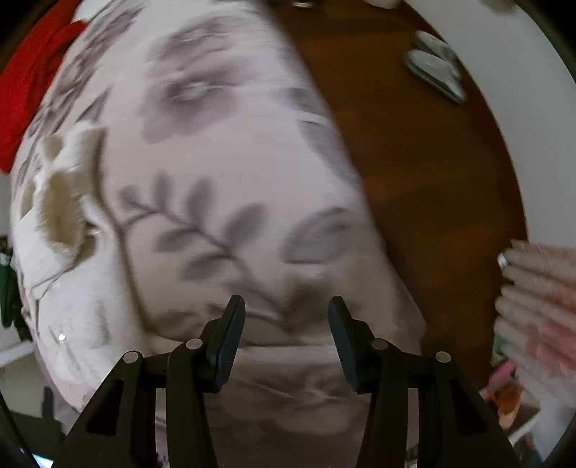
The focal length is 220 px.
**Question:** What's the camera's distance to the spot at pixel (x=386, y=361)?
**Answer:** 6.5 cm

**Question:** Does the camera see the spot at pixel (x=426, y=395) from a shorter distance than the spot at pixel (x=169, y=327)?
**Answer:** Yes

**Question:** Camera distance of the spot at pixel (x=443, y=390)?
**Answer:** 4.8 cm

**Question:** For this image, determine the depth of the spot at pixel (x=199, y=375).
**Answer:** 6.3 cm

**Question:** If I'm looking through this camera, how far away is the spot at pixel (x=223, y=333)?
**Answer:** 8.4 cm

**Question:** What's the camera's distance to the spot at pixel (x=156, y=364)?
**Answer:** 6.4 cm

**Question:** how far is it the spot at pixel (x=426, y=395) to the spot at pixel (x=156, y=364)
**Answer:** 10.1 cm

